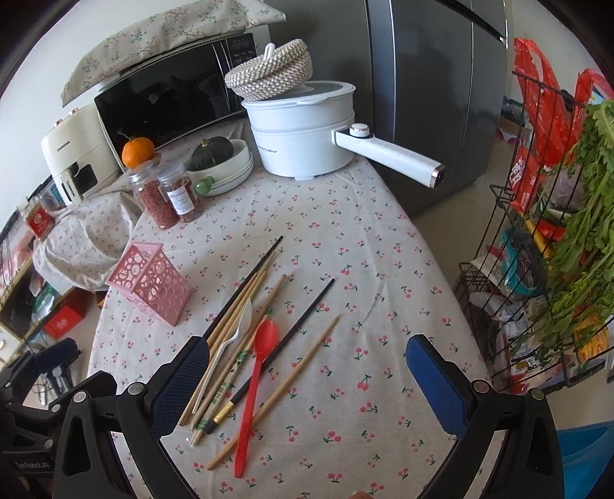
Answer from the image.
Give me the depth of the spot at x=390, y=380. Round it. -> ~22 centimeters
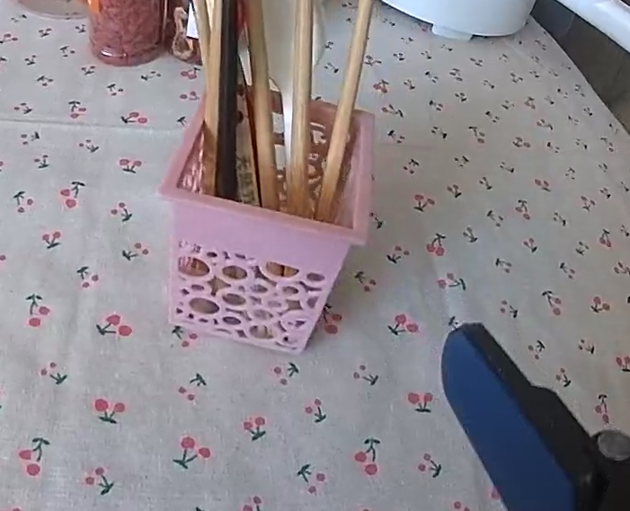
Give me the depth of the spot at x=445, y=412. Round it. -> ~27 centimeters
